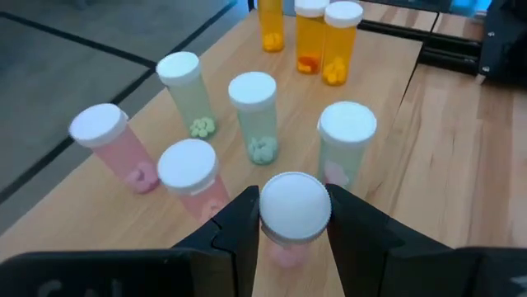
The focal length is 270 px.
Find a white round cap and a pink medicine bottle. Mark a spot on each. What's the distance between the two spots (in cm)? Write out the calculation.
White round cap: at (253, 86), depth: about 14.6 cm
Pink medicine bottle: at (187, 164), depth: about 11.7 cm
Offset across the image: about 5.0 cm
Depth offset = 14.6 - 11.7 = 2.9 cm
Straight-line distance = sqrt(offset across the image^2 + depth offset^2) = sqrt(5.0^2 + 2.9^2) = 5.8 cm
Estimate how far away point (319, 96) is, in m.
0.226
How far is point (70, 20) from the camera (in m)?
2.318
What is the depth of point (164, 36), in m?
2.082
